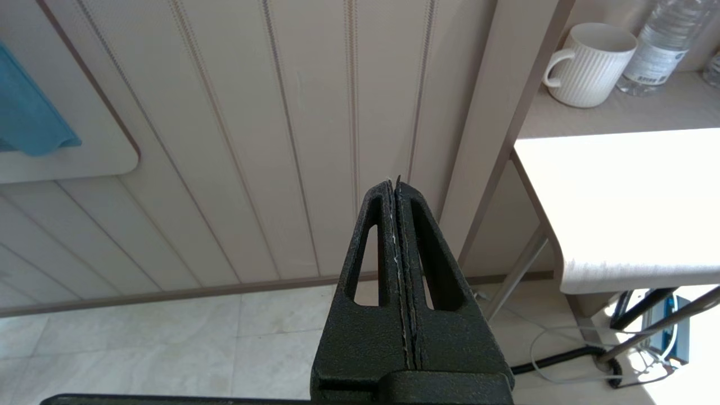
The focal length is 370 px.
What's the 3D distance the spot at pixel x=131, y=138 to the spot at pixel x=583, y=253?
774 mm.
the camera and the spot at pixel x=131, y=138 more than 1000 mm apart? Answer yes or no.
No.
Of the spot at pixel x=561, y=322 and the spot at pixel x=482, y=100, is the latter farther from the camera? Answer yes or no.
No.
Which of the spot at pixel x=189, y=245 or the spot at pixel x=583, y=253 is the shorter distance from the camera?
The spot at pixel x=583, y=253.
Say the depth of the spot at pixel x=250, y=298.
1174 mm.
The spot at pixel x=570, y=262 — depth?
441 mm.
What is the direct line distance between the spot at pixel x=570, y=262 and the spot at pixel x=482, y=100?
318 mm.
